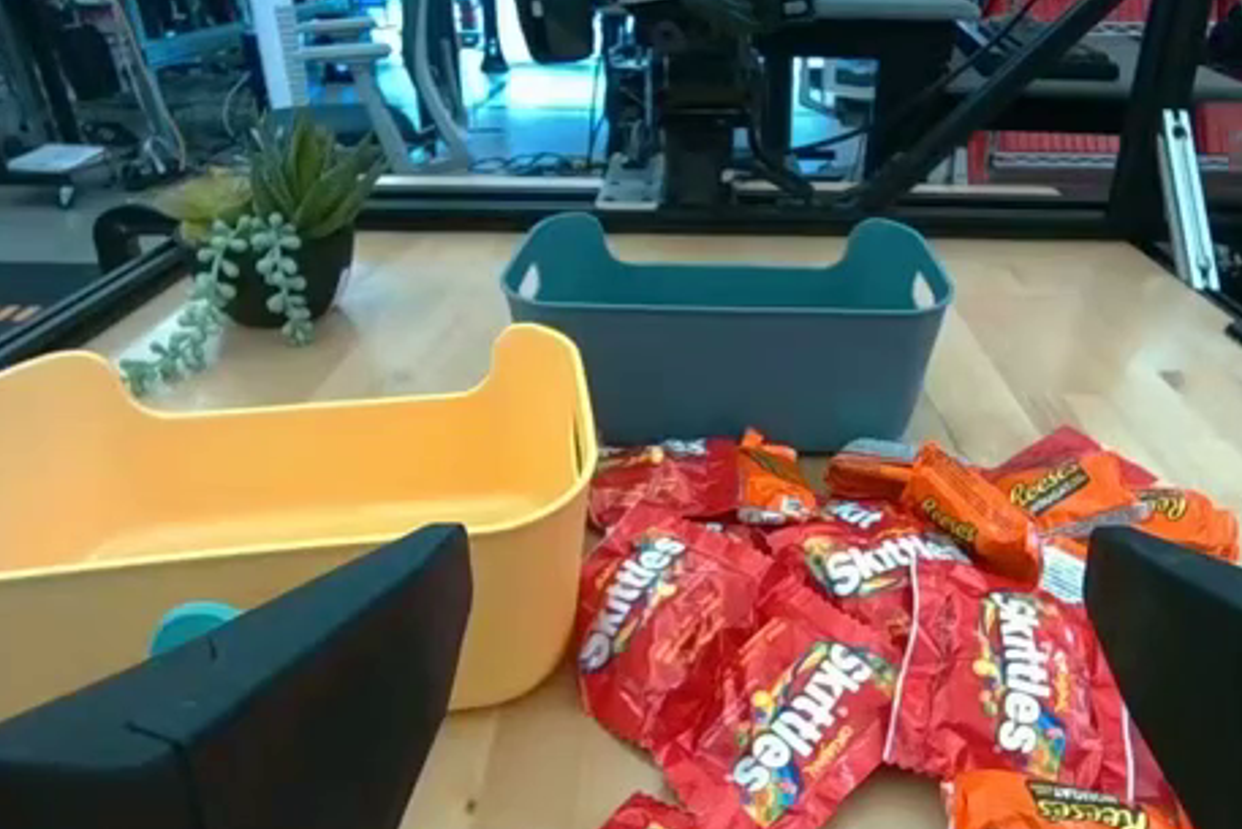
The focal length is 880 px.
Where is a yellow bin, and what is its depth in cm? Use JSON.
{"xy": [69, 512], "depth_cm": 32.2}
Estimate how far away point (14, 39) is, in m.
3.284
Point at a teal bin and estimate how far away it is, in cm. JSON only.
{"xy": [781, 349], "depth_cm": 37.5}
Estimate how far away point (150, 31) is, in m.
3.297
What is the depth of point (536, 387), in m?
0.346
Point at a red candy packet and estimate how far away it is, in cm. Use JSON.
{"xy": [781, 746], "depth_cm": 25.5}
